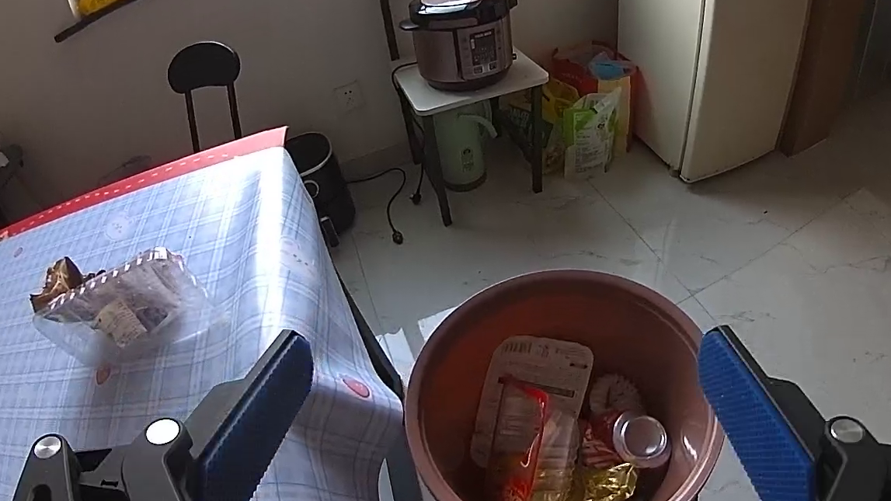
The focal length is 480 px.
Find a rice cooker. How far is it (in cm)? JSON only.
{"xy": [457, 22], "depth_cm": 113.9}
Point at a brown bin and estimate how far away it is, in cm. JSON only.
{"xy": [635, 331], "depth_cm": 44.1}
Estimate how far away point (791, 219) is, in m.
1.396
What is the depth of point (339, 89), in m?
1.523
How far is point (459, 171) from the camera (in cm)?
158.5
